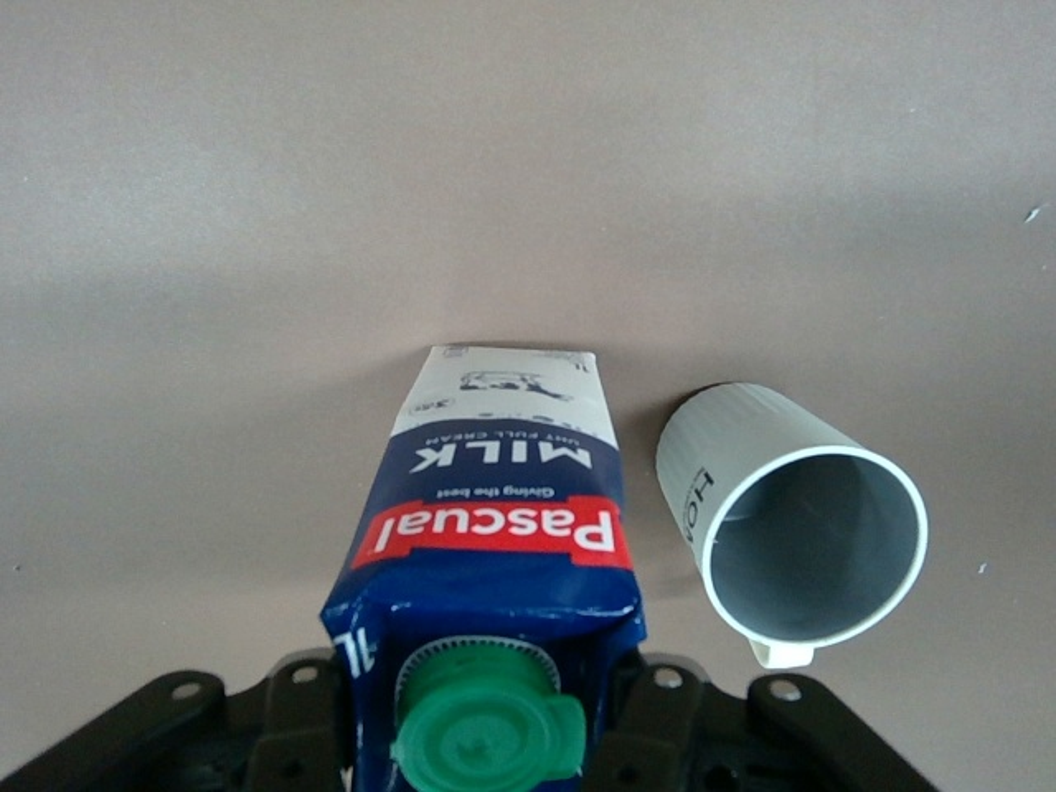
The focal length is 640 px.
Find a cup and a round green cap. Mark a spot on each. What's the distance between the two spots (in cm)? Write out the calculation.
Cup: at (804, 527), depth ≈ 29.9 cm
Round green cap: at (485, 725), depth ≈ 11.3 cm
Offset across the image ≈ 13.6 cm
Depth offset = 29.9 - 11.3 = 18.6 cm
Straight-line distance = √(offset across the image² + depth offset²) = √(13.6² + 18.6²) = 23.0 cm
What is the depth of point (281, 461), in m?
0.316
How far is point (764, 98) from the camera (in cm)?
27.2
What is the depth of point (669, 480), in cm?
28.9
